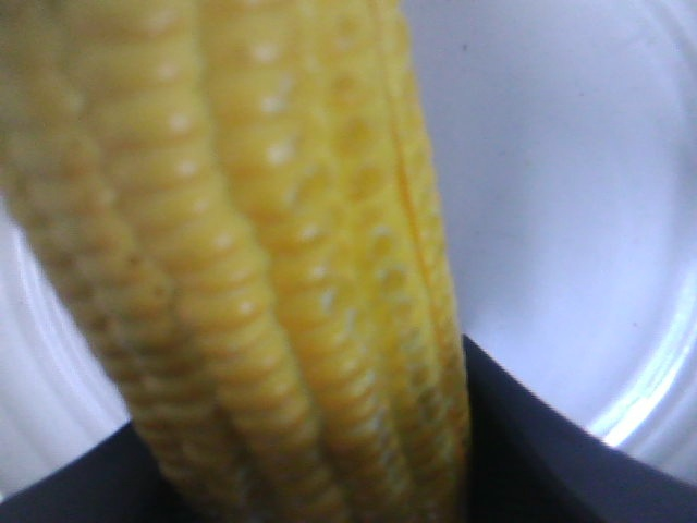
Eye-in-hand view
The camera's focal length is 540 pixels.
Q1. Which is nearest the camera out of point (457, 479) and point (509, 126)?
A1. Point (457, 479)

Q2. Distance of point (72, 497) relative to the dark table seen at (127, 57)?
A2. Dark table not visible

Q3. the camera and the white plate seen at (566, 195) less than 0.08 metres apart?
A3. No

